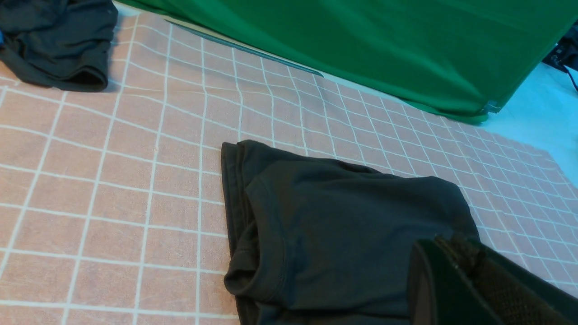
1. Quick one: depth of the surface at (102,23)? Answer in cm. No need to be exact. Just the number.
52
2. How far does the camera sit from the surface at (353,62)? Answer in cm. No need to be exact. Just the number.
73
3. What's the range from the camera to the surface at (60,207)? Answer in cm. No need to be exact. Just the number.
35
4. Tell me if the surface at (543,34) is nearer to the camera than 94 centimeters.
yes
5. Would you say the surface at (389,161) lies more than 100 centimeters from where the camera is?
no
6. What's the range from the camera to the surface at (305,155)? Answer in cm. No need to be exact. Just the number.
55
